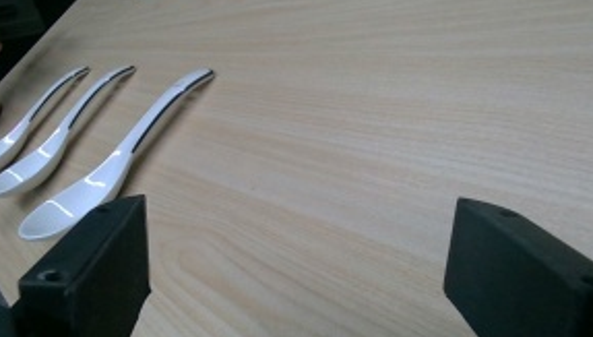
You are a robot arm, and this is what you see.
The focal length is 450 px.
How far from the camera would you say the spoons at pixel (x=96, y=174) is, in cm? Format: JSON -> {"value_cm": 23.0}
From where this photo was taken, how far away is the spot at pixel (x=255, y=108), in cm? Format: JSON -> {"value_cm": 21.9}
Which is further off, the spot at pixel (x=354, y=331) or the spot at pixel (x=587, y=40)? Format: JSON -> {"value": "spot at pixel (x=587, y=40)"}
How much is the distance from the spot at pixel (x=507, y=71) to the spoons at pixel (x=96, y=174), in cm? Format: JSON -> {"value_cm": 19.4}
Need the farther of the spot at pixel (x=513, y=42) and the spot at pixel (x=21, y=145) from the camera. Format: JSON -> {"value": "spot at pixel (x=21, y=145)"}
Any idea how far the spot at pixel (x=255, y=108) is from the spot at pixel (x=587, y=40), in cm? Format: JSON -> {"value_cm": 13.1}
